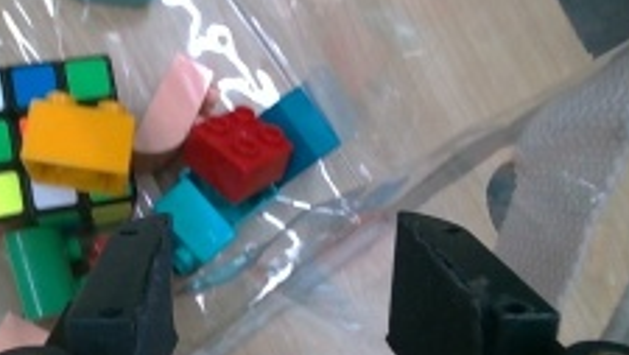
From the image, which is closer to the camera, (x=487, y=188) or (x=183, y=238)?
(x=183, y=238)

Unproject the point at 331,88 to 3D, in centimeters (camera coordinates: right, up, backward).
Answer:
(0.7, 4.4, -31.2)

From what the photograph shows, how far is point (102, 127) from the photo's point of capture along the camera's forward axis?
17.9 centimetres

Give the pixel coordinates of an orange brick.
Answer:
(76,143)

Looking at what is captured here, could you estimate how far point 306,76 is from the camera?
0.309 m

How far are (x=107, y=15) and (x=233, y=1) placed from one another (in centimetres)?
6.2

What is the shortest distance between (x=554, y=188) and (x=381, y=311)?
0.182 meters

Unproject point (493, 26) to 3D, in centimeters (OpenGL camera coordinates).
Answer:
(9.6, 8.2, -35.7)

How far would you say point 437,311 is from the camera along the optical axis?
0.083 m

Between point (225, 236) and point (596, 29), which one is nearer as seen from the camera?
point (225, 236)

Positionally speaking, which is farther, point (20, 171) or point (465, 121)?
point (465, 121)

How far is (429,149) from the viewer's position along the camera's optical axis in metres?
0.323

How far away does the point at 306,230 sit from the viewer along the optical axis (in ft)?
0.946

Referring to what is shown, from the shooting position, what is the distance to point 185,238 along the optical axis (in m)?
0.236

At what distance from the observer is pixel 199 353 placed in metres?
0.256

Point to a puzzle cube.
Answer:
[20,146]

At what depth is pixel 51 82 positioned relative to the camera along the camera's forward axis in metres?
0.207

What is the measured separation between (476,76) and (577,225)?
0.243 m

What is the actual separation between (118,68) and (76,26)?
2.7 cm
